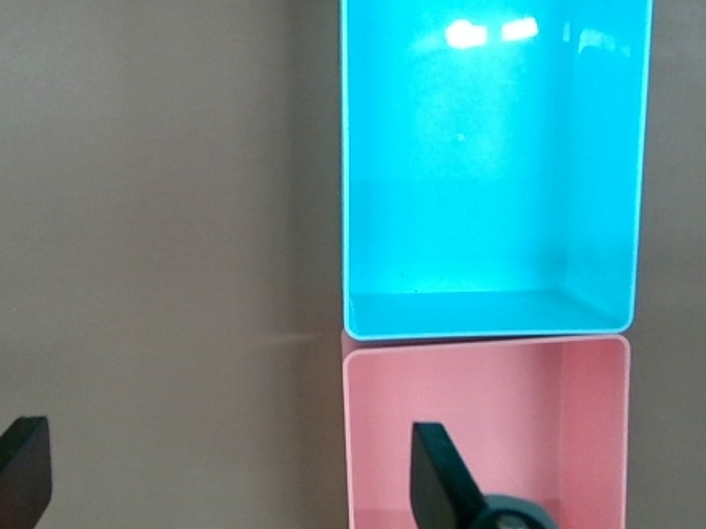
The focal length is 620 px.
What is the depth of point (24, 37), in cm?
57.5
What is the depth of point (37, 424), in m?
0.143
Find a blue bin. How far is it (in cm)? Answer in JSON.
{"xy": [498, 45], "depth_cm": 57.6}
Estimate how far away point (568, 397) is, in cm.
60.8
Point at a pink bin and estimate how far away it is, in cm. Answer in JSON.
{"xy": [533, 408], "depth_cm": 61.9}
